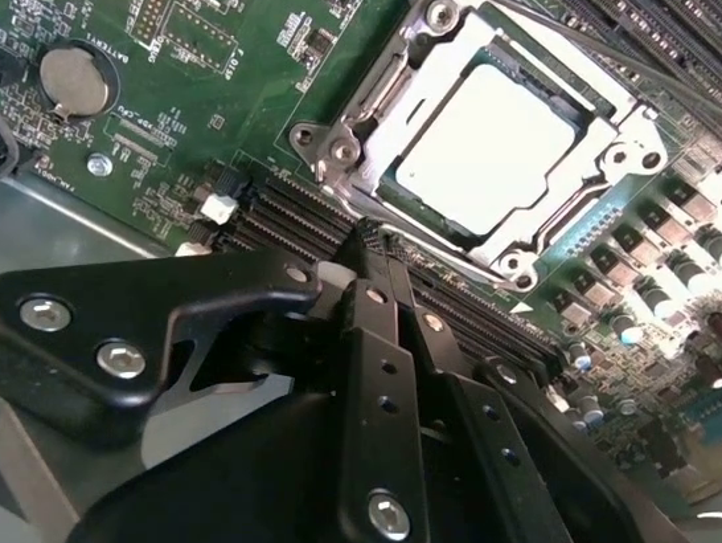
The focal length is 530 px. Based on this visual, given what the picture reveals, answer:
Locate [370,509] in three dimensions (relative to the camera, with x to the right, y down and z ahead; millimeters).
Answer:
(1, 28, 61)

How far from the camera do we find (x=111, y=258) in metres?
0.17

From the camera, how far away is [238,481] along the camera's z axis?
0.06m

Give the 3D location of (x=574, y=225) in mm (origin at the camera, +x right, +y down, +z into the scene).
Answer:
(72, -15, 182)

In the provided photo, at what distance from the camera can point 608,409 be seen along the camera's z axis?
231 mm

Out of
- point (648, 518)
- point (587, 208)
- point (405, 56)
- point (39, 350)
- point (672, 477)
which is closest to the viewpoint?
point (39, 350)

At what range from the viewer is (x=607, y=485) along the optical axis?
0.09 metres

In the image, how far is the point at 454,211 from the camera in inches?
6.75

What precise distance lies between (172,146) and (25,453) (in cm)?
12.4

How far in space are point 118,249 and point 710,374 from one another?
22.6 centimetres

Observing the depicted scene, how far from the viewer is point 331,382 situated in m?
0.09

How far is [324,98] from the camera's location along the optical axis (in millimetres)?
160

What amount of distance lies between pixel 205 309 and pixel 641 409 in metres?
0.21

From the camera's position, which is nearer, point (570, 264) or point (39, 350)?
point (39, 350)

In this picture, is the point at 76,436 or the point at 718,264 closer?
the point at 76,436

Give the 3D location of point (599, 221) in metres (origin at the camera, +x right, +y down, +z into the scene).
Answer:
(0.080, -0.017, 0.181)

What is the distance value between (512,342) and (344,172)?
0.315 feet

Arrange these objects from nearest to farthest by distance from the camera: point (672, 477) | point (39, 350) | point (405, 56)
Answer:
point (39, 350) → point (405, 56) → point (672, 477)

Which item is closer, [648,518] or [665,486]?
[648,518]

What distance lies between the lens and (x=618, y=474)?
0.329 ft

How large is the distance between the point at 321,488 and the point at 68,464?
32mm

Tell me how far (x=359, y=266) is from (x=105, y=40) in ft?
0.33

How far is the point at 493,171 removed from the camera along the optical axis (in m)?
0.16
